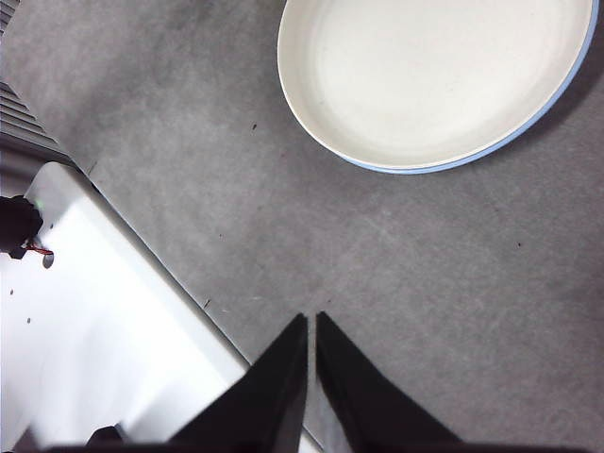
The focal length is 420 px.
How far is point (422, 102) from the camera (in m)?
0.294
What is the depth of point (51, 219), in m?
0.474
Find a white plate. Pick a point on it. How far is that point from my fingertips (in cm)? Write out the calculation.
Where the fingertips would meet: pixel (312, 327), depth ≈ 12.3 cm
White plate: pixel (403, 85), depth ≈ 30.4 cm
Ahead = object depth - fingertip depth = 30.4 - 12.3 = 18.1 cm
Right of the fingertips ≈ 6.6 cm
Down from the fingertips ≈ -12.9 cm
Distance = √(ahead² + right² + down²) = √(18.1² + 6.6² + (-12.9)²) = 23.2 cm
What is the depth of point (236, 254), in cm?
35.7
